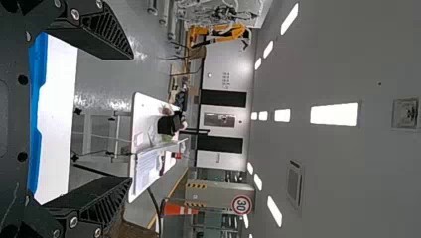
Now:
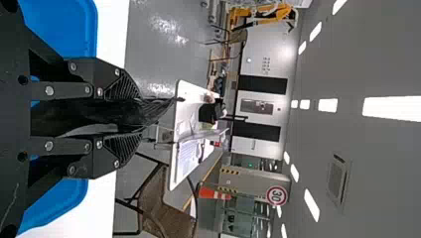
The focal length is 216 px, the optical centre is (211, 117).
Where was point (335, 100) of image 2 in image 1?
[288, 111]
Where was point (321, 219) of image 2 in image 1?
[283, 224]
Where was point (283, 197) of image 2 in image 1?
[248, 206]
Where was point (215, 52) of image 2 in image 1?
[176, 67]
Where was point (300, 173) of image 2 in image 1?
[262, 181]
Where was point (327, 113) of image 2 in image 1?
[282, 123]
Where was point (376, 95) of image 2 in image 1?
[320, 104]
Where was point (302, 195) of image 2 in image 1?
[265, 203]
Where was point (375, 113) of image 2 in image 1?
[320, 120]
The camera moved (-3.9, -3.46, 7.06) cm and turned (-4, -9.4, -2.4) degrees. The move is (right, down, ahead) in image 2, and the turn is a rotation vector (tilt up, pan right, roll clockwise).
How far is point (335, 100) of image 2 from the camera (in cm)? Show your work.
Match in image 1: (288, 111)
Lens distortion: small
With the camera's turn undone = (288, 111) rotated by (4, 9.4, 2.4) degrees = (332, 99)
Shift in x = 332 - 335 = -3 px, too small to triangulate
Depth ≈ 438.6 cm
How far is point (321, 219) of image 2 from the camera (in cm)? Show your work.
Match in image 1: (283, 224)
Lens distortion: small
With the camera's turn undone = (283, 224) rotated by (4, 9.4, 2.4) degrees = (317, 216)
Shift in x = 317 - 321 = -4 px, too small to triangulate
Depth ≈ 431.9 cm
